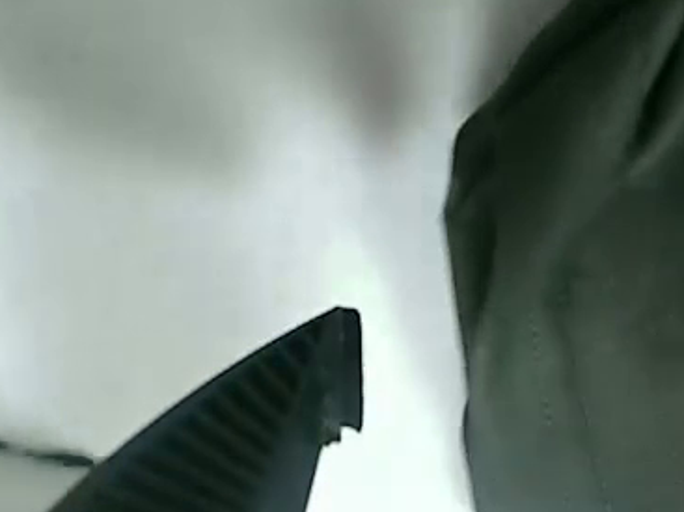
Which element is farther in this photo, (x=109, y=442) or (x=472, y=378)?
(x=109, y=442)

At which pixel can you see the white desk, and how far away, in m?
[77, 51], 0.138 m

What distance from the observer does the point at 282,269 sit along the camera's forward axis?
0.508ft

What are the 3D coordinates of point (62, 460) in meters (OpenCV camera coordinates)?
(-0.059, 0.043, 0.186)

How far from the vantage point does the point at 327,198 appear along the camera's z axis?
0.479 feet

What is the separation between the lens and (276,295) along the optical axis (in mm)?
158

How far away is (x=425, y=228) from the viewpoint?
0.480ft

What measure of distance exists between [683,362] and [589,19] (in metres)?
0.06

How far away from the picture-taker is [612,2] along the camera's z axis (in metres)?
0.12

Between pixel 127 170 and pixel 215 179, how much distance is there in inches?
0.60

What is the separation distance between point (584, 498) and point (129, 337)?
0.09m

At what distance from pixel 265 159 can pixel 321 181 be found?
1.0 centimetres

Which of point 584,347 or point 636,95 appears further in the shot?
point 584,347

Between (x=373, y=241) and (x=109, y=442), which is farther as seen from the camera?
(x=109, y=442)

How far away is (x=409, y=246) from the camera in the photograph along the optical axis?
14.9 cm

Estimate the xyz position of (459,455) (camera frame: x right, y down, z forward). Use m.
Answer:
(0.024, 0.041, 0.172)

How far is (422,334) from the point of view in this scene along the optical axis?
158 millimetres

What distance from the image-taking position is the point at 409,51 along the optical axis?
0.428ft
